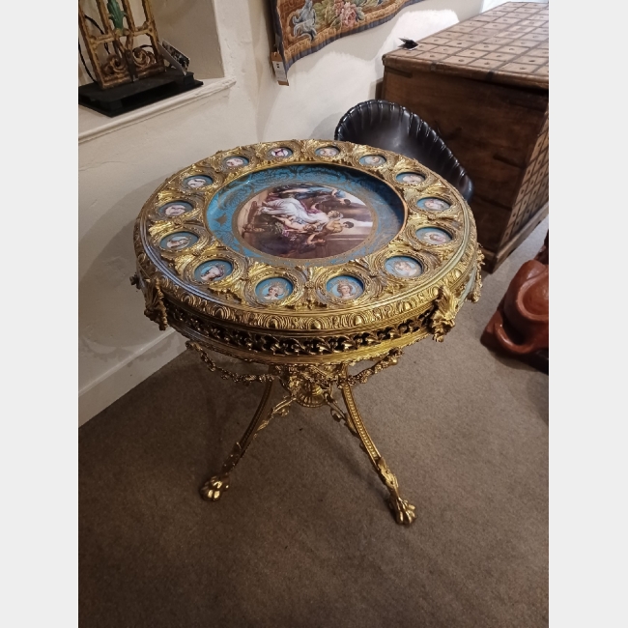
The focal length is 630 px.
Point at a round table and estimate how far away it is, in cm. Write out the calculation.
Pixel: (305, 271)
Opposite edges: (137, 262), (479, 282)
Apparent size = √((479 − 137)² + (282 − 262)²) = 343 px
Actual size ≈ 72.5 cm
Depth = focal length × actual size / apparent size = 630 × 72.5 / 343 = 133.2 cm
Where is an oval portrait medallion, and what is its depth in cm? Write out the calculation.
Pixel: (345, 287)
Opposite edges: (326, 286), (363, 288)
Apparent size = √((363 − 326)² + (288 − 286)²) = 37 px
Actual size ≈ 7.4 cm
Depth = focal length × actual size / apparent size = 630 × 7.4 / 37 = 126.0 cm
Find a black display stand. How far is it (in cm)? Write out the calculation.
Pixel: (136, 93)
Opposite edges: (78, 103), (201, 81)
Apparent size = √((201 − 78)² + (103 − 81)²) = 125 px
Actual size ≈ 33.6 cm
Depth = focal length × actual size / apparent size = 630 × 33.6 / 125 = 169.3 cm
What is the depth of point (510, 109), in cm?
218.8
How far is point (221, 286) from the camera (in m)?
1.23
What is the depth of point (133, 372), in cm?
216.3
